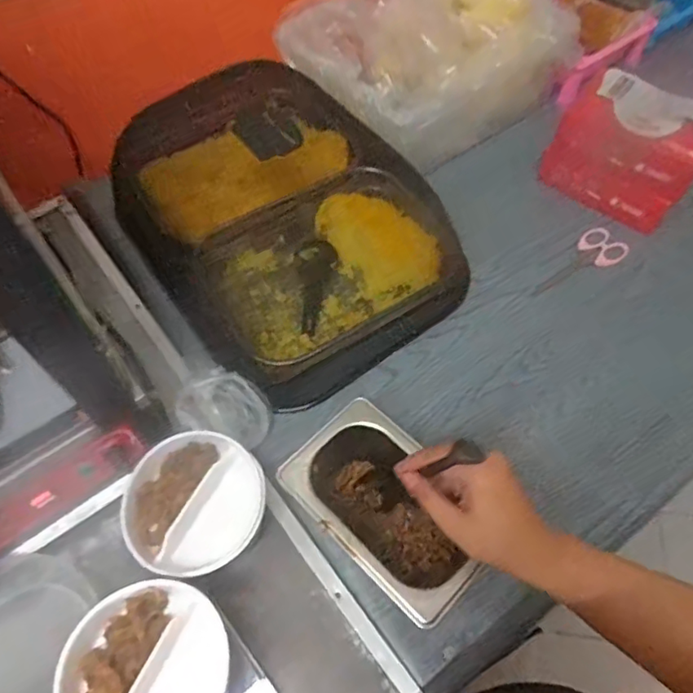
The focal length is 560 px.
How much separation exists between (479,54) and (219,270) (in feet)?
1.529

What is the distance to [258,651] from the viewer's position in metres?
0.512

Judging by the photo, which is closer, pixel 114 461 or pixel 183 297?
pixel 114 461

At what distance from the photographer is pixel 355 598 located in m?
0.525

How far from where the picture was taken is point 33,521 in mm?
509

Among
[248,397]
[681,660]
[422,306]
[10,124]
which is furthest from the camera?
[10,124]

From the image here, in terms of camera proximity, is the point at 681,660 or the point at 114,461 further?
the point at 114,461

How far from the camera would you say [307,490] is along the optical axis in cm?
47.7

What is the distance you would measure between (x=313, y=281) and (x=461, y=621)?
0.422m

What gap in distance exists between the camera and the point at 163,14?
0.942 metres

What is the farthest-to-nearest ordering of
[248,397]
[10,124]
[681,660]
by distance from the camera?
[10,124], [248,397], [681,660]

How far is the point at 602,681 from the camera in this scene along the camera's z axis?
1.832 feet

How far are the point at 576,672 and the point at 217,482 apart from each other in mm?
413

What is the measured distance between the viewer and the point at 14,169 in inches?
32.13

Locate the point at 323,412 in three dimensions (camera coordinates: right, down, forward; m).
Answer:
(-0.027, 0.077, 0.640)

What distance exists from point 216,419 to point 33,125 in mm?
565

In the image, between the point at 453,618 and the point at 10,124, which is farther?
the point at 10,124

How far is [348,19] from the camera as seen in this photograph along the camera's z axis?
815 mm

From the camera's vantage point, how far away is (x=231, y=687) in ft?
1.562

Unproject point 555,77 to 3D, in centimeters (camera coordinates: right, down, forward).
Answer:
(33.0, -42.5, 87.6)

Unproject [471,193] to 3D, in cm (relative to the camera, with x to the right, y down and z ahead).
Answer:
(19.3, -23.6, 85.8)

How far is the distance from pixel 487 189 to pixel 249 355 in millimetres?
457

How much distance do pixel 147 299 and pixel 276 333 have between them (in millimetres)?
181
